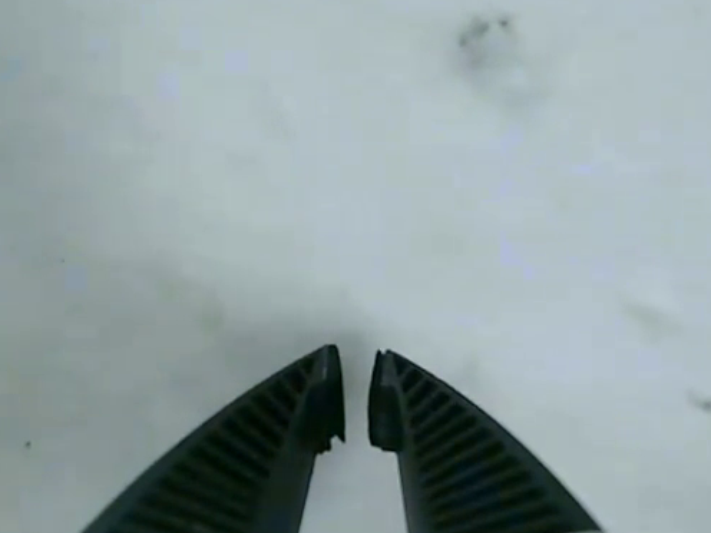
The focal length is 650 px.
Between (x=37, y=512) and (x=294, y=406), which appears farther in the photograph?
(x=37, y=512)

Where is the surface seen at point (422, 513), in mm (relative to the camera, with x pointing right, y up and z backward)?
(9, -33, -88)

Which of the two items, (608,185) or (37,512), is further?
(37,512)

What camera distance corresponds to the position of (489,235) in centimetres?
12.3

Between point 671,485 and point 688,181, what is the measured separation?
71 mm

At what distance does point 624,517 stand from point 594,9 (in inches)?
4.35

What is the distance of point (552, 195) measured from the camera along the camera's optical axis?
0.394ft

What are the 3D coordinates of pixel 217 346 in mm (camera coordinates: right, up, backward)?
(-29, -16, -134)

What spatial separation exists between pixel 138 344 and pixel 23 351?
2.4 centimetres

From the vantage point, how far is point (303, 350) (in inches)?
5.27

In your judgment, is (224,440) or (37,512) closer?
(224,440)

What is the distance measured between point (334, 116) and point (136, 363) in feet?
0.217

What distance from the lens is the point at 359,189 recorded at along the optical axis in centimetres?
12.0

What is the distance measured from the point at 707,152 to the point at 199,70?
0.297 ft

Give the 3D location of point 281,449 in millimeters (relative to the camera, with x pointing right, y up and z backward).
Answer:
(-12, -28, -101)

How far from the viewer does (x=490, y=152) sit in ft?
0.384

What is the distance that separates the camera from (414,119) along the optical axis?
4.53 inches

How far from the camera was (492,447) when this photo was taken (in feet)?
0.323

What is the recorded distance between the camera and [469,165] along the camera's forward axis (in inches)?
4.65

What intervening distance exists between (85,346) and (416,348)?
0.068 metres

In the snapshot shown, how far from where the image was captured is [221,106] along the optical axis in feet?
0.377
